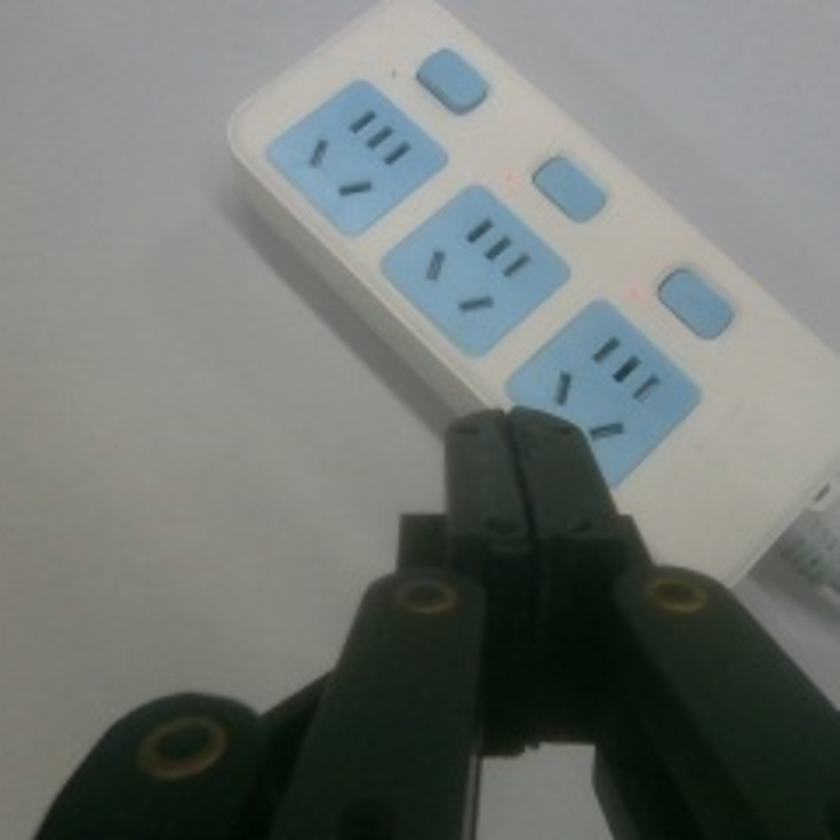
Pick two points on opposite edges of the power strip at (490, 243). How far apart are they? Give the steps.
Real span ≈ 16.6 cm
Edge pixels: (292, 66), (796, 516)
Span in pixels = sqrt((796 - 292)^2 + (516 - 66)^2) = 676 px
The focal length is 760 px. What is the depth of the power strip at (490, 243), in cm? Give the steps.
Depth = focal length * real span / span in pixels = 760 * 16.6 / 676 = 18.7 cm
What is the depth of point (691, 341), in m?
0.18
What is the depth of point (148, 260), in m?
0.21
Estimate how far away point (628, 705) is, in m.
0.07
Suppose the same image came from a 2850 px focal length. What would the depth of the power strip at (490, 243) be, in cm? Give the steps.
Depth = focal length * real span / span in pixels = 2850 * 16.6 / 676 = 70.0 cm
